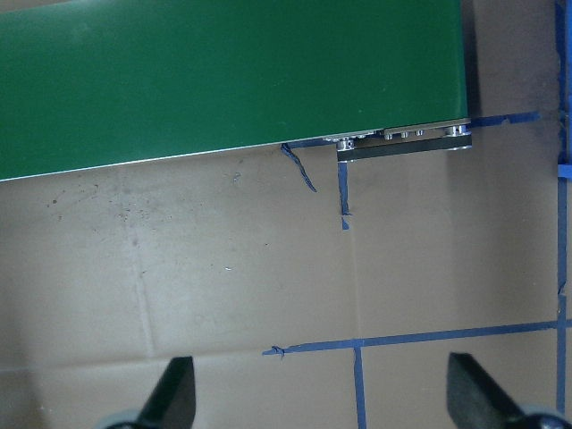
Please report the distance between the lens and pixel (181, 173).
It's roughly 18.4in from the lens.
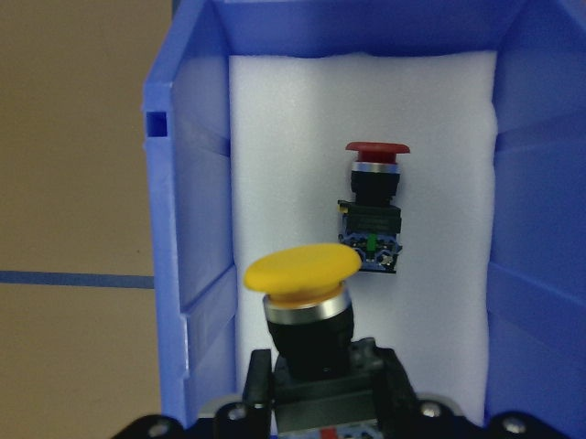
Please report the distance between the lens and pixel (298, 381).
It's roughly 5.4in from the lens.
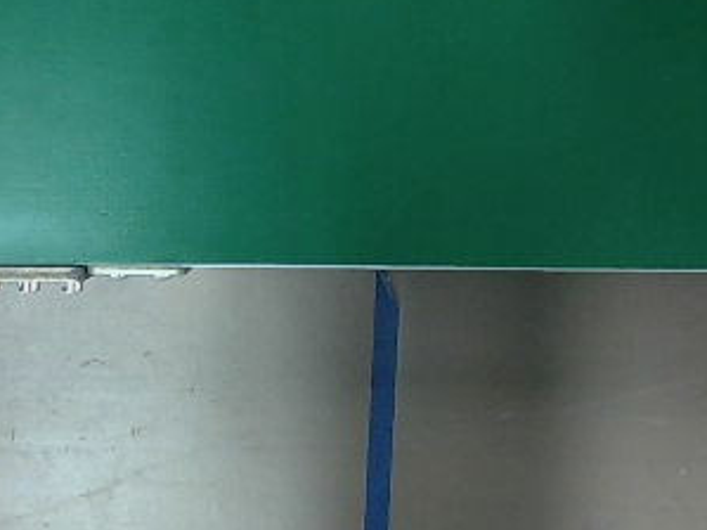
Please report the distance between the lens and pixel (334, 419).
It's roughly 17.7in from the lens.
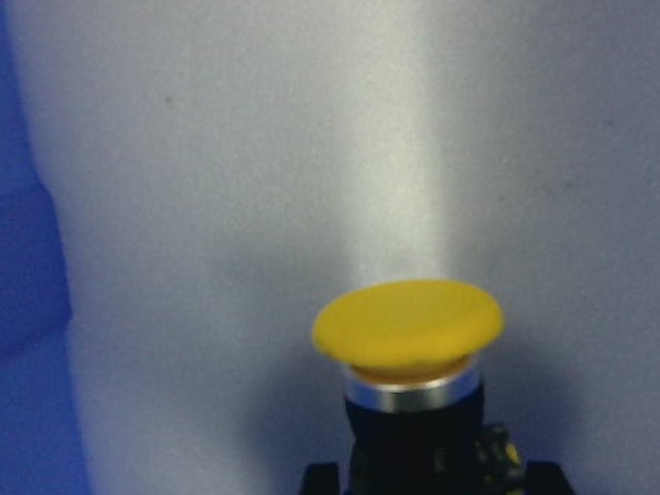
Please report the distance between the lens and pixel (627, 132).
It's roughly 6.0in from the lens.
